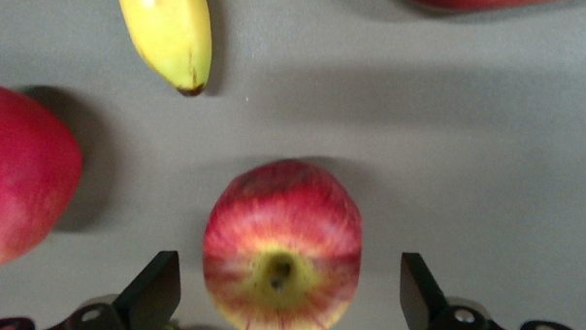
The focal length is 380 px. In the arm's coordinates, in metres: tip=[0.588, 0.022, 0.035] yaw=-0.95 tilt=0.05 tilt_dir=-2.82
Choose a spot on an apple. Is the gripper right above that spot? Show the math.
Apple: pixel (281, 248)
Spot straight below the gripper: (289, 273)
Offset right in the image: about 0.000 m
Offset up in the image: about 0.022 m
Image right, in the arm's axes = (cos(yaw), sin(yaw)) = (cos(-0.95), sin(-0.95)) = (0.582, -0.813)
Image up, in the arm's axes = (-sin(yaw), cos(yaw)) = (0.813, 0.582)
Move = offset right * image right + offset up * image up = 0.000 * (0.582, -0.813) + 0.022 * (0.813, 0.582) = (0.018, 0.013) m
Goal = tip + move = (0.588, 0.022) + (0.018, 0.013) = (0.606, 0.035) m
Distance to move = sqrt(0.018^2 + 0.013^2) = 0.022 m
Lined up (within 0.02 m)? 0.022 >= 0.02, so no
